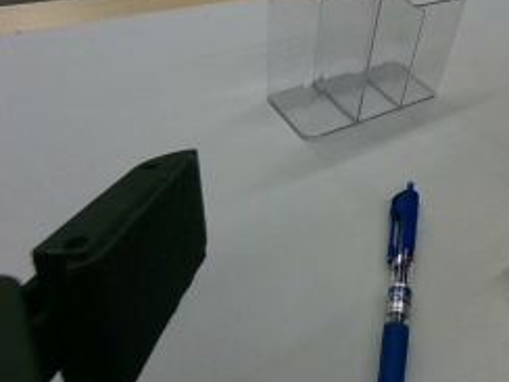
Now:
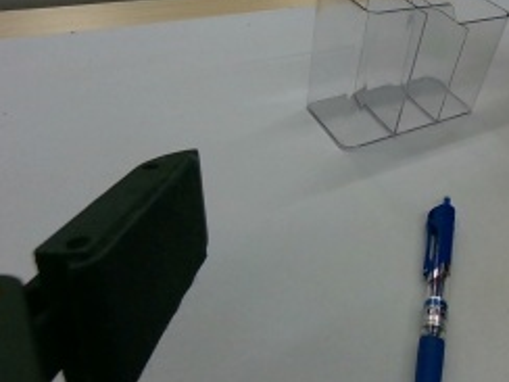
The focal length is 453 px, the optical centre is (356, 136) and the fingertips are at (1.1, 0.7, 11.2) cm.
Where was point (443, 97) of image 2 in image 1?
[405, 81]
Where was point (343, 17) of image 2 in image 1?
[296, 5]
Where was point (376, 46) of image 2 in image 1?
[332, 34]
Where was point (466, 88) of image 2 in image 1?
[428, 72]
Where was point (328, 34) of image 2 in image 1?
[282, 23]
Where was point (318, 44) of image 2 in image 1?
[273, 34]
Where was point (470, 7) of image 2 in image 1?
out of view
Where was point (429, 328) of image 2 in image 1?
[393, 315]
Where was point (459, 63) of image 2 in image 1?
[419, 47]
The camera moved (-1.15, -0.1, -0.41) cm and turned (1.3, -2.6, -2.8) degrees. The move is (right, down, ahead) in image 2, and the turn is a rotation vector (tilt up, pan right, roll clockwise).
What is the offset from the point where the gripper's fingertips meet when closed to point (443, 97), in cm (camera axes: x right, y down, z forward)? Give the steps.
Match in image 1: (405, 81)
Lens distortion: small
With the camera's turn undone = (405, 81) rotated by (-1.3, 2.6, 2.8) degrees = (428, 94)
Disparity in x = 428 − 443 = -15 px
Pixels from centre = 428 − 356 = 72 px
Depth = (focal length × move right − pixels from centre × move ahead) / disparity = (453 × (-1.15) − 72 × (-0.41)) / (-15) = (-520.95 − (-29.52)) / (-15) = -491.43 / (-15) = 32.8 cm
Right of the camera = (x − centre x) × depth / focal length = (443 − 356) × 32.8 / 453 = 6.3 cm
Down from the camera = (y − centre y) × depth / focal length = (97 − 136) × 32.8 / 453 = -2.8 cm
From the fingertips = (right, down, depth) − fingertips = (6.3, -2.8, 32.8) − (1.1, 0.7, 11.2) = (5.2, -3.5, 21.6) cm
Between the fingers? no
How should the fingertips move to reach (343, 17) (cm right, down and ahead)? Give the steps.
Match in image 1: (296, 5)
Lens distortion: small
With the camera's turn undone = (296, 5) rotated by (-1.3, 2.6, 2.8) degrees = (323, 14)
Disparity in x = 323 − 343 = -20 px
Pixels from centre = 323 − 356 = -33 px
Depth = (focal length × move right − pixels from centre × move ahead) / disparity = (453 × (-1.15) − (-33) × (-0.41)) / (-20) = (-520.95 − 13.53) / (-20) = -534.48 / (-20) = 26.7 cm
Right of the camera = (x − centre x) × depth / focal length = (343 − 356) × 26.7 / 453 = -0.8 cm
Down from the camera = (y − centre y) × depth / focal length = (17 − 136) × 26.7 / 453 = -7.0 cm
From the fingertips = (right, down, depth) − fingertips = (-0.8, -7.0, 26.7) − (1.1, 0.7, 11.2) = (-1.9, -7.7, 15.5) cm
Between the fingers? no
